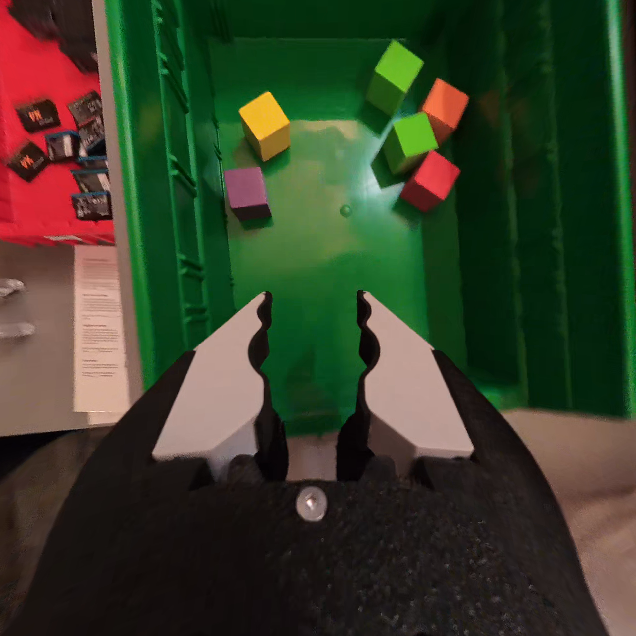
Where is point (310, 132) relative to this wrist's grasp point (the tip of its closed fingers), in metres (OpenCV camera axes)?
(-0.006, -0.127, 0.051)

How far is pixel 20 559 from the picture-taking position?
1.152m

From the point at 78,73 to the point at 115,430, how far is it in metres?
0.660

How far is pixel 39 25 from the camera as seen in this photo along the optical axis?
405 mm

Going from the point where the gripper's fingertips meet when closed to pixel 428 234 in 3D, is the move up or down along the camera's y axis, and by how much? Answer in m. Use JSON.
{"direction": "up", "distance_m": 0.053}

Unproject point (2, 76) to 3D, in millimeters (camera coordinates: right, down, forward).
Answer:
(-500, -383, 423)

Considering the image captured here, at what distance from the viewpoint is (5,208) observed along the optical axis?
0.419m

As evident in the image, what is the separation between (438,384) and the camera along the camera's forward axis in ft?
0.261

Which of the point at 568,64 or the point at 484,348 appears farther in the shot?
the point at 484,348

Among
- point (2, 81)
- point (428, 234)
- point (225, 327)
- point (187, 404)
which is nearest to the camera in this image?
point (187, 404)

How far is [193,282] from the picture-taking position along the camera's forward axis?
0.462ft

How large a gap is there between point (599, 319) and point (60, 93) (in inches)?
28.78

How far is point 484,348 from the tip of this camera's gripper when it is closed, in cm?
13.9

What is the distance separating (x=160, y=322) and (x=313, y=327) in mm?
115

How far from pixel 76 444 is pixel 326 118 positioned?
1.586 m

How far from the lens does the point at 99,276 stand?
448 mm

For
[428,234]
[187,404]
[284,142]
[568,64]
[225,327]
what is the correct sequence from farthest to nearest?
[428,234], [284,142], [568,64], [225,327], [187,404]

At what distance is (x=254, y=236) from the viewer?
0.662 ft

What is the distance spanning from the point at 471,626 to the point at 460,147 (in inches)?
10.16

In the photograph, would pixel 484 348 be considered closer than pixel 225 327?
No

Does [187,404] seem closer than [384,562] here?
No

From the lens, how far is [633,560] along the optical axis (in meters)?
0.215

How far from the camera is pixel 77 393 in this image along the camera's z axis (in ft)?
1.476

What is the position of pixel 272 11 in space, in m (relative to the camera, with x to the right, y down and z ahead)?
(-0.031, -0.211, 0.183)

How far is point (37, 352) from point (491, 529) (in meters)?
0.635

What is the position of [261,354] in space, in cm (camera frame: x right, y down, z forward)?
(-2.2, 1.4, 10.3)

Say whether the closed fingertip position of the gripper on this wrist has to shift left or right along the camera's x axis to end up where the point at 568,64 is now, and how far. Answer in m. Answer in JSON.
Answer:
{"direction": "right", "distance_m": 0.126}
